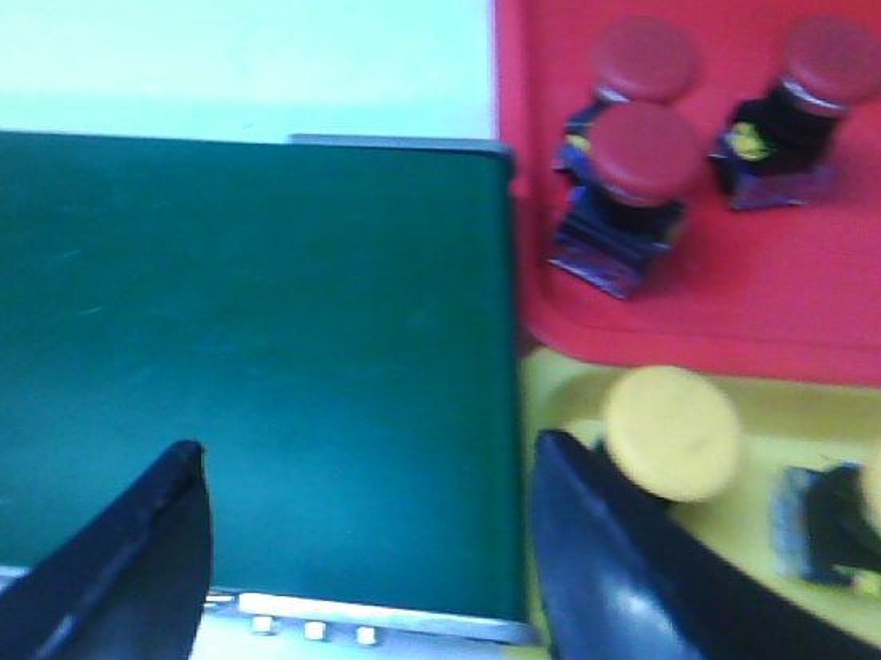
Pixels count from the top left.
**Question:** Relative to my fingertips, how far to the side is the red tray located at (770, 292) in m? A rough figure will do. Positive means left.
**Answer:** -0.16

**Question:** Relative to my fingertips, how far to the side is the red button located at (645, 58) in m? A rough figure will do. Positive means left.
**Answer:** -0.09

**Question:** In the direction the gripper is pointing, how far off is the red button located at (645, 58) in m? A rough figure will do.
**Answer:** 0.19

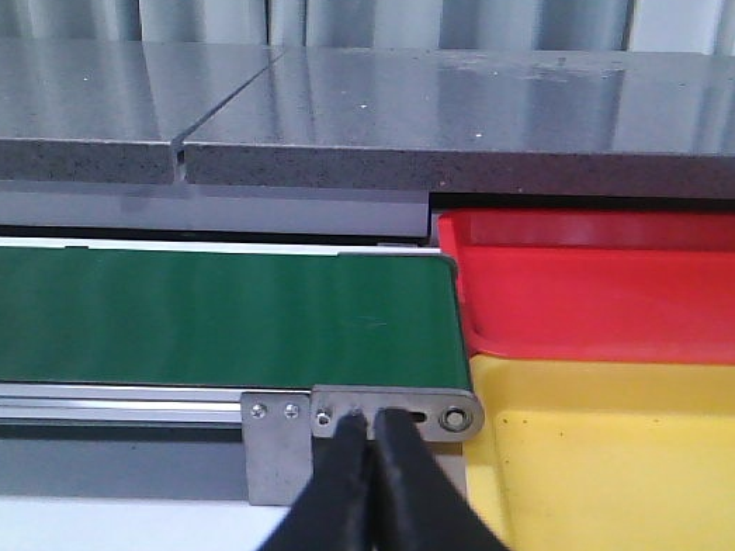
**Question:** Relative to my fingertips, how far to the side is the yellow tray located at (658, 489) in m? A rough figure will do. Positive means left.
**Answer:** -0.14

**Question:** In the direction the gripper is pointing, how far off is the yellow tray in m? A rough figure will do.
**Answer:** 0.20

